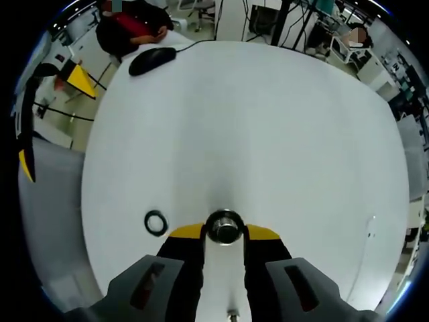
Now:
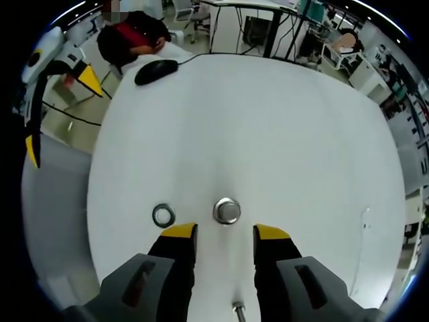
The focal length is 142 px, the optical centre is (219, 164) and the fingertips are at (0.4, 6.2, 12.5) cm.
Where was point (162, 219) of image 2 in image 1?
[155, 226]
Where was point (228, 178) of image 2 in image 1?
[228, 181]
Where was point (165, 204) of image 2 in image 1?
[158, 210]
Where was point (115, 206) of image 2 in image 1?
[109, 210]
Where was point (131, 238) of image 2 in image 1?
[126, 244]
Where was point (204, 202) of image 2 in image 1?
[200, 209]
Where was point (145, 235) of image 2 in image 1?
[139, 241]
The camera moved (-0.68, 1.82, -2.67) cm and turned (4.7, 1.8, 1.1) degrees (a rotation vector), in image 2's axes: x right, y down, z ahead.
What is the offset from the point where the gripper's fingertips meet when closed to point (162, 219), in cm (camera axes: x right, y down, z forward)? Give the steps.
Match in image 1: (155, 226)
Lens distortion: too large to triangulate
Estimated depth ≈ 17.7 cm
Right of the camera ≈ -7.9 cm
Down from the camera ≈ 7.7 cm
From the fingertips = (right, down, depth) - fingertips = (-7.9, 7.7, 17.7) - (0.4, 6.2, 12.5) = (-8.3, 1.5, 5.2) cm
Between the fingers? no
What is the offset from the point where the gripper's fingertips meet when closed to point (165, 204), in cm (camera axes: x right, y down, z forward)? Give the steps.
Match in image 1: (158, 210)
Lens distortion: too large to triangulate
Estimated depth ≈ 18.4 cm
Right of the camera ≈ -7.5 cm
Down from the camera ≈ 5.6 cm
From the fingertips = (right, down, depth) - fingertips = (-7.5, 5.6, 18.4) - (0.4, 6.2, 12.5) = (-7.9, -0.6, 5.9) cm
Between the fingers? no
